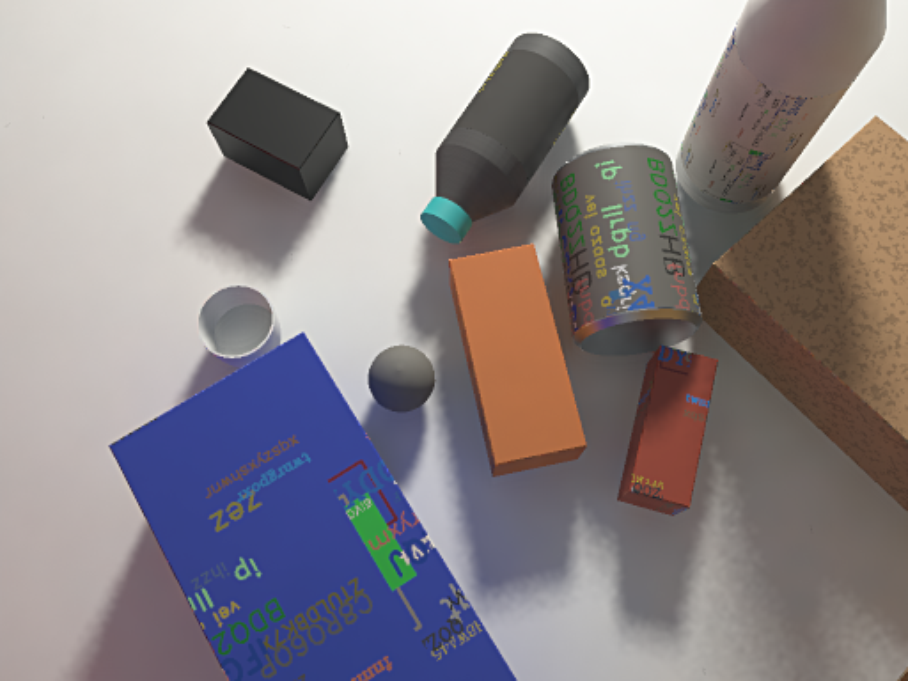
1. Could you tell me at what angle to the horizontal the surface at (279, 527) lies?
0°
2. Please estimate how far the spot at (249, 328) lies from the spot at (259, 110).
14 cm
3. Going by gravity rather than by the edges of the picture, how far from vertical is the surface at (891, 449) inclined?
0°
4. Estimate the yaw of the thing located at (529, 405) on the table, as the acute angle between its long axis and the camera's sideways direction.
78°
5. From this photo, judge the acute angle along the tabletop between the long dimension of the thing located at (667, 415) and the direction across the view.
74°
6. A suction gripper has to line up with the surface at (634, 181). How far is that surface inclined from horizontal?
5°
